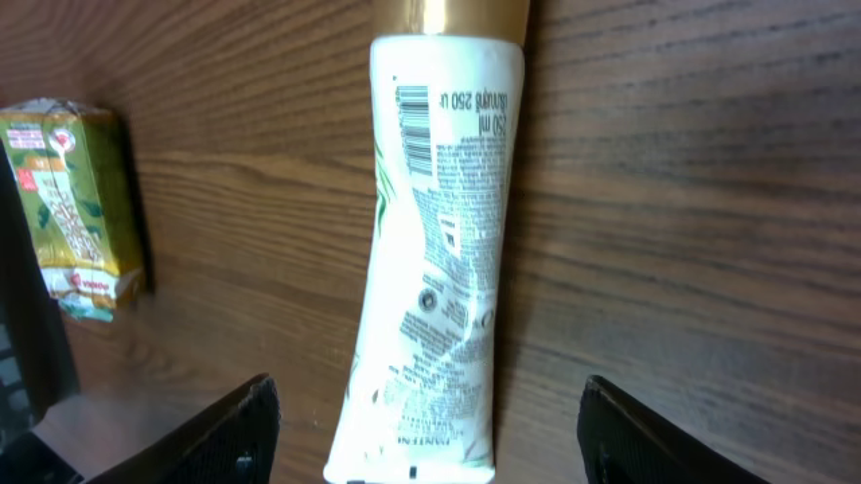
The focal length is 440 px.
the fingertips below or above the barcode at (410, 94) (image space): below
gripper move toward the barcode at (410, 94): 0.5 centimetres to the left / 5.7 centimetres up / 5.6 centimetres forward
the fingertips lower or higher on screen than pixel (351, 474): higher
